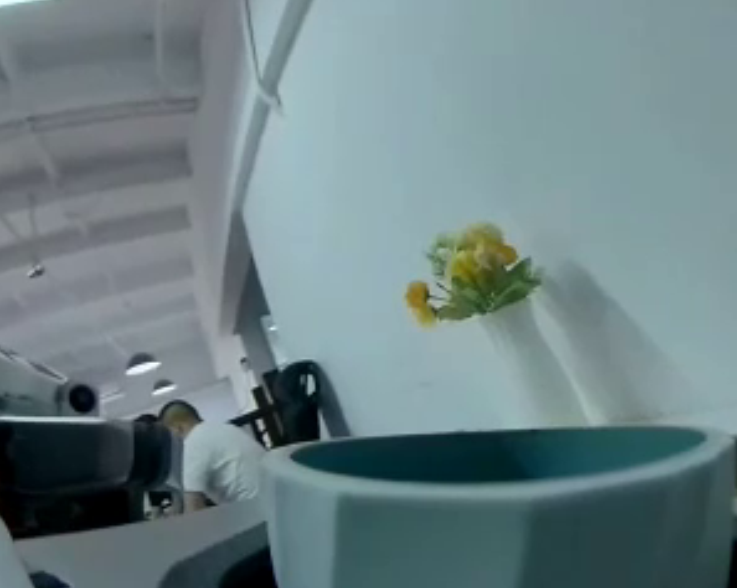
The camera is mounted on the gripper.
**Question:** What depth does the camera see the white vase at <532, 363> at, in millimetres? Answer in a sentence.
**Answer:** The distance from the camera to the white vase at <532, 363> is 431 mm.

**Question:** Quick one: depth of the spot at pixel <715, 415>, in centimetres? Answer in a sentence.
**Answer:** The spot at pixel <715, 415> lies at roughly 31.2 cm from the camera.

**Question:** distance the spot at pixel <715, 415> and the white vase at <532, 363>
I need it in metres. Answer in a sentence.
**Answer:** The 3D distance between the spot at pixel <715, 415> and the white vase at <532, 363> comes to 0.252 m.

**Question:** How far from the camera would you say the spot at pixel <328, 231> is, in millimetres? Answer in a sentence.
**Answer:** Measured from the camera, the spot at pixel <328, 231> is 1217 mm away.

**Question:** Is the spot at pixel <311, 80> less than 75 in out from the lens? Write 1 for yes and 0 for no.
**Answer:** 1

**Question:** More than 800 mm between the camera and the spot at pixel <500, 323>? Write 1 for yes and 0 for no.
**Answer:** 0

